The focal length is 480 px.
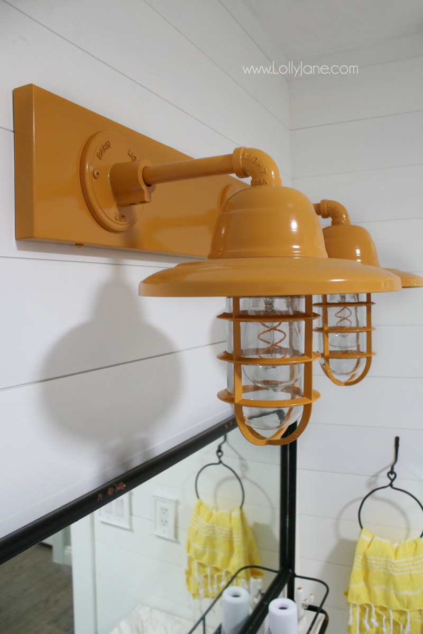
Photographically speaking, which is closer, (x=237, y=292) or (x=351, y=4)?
(x=237, y=292)

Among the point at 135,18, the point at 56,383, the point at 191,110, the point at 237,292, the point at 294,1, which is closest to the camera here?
the point at 237,292

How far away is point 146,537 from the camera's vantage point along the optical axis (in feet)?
2.37

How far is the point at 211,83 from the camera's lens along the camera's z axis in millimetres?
897

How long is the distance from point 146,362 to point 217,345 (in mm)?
246

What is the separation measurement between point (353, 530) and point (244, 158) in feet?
3.91

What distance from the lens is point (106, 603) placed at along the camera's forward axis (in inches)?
25.0

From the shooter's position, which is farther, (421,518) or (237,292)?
(421,518)

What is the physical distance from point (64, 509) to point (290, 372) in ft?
0.98

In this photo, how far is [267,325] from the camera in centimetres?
49

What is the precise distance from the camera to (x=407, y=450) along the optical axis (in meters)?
1.26

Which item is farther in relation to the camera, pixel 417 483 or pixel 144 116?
pixel 417 483

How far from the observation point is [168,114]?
0.76 metres

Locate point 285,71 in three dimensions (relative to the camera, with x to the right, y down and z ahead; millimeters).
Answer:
(202, -667, 1291)

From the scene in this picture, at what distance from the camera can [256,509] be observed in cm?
110

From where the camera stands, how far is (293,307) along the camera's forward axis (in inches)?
19.0

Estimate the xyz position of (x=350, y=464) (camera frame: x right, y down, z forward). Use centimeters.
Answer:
(38, 41, 132)

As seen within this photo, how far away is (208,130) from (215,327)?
1.22 feet

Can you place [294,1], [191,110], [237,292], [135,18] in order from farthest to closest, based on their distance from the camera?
[294,1] > [191,110] > [135,18] > [237,292]

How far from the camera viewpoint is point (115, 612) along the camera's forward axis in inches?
25.7

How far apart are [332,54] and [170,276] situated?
1.18m

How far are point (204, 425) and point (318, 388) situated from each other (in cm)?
56

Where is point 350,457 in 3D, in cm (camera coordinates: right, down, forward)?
(39, 39, 132)
